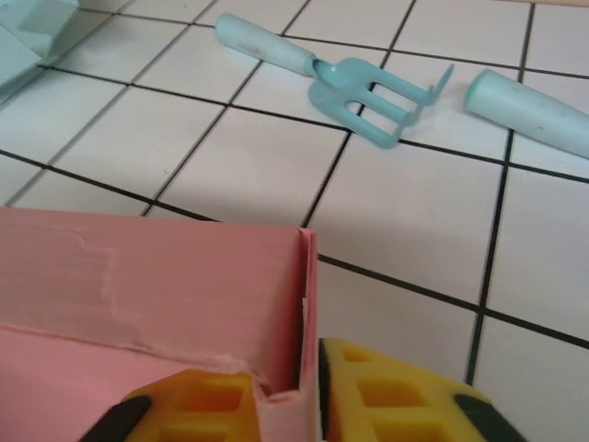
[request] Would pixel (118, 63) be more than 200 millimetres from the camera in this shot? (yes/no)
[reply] yes
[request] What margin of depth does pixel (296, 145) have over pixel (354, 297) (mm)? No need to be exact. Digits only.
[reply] 64
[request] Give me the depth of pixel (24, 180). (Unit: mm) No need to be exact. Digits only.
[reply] 259
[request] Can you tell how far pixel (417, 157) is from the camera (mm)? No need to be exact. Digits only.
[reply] 232
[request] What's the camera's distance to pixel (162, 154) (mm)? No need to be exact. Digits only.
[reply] 259
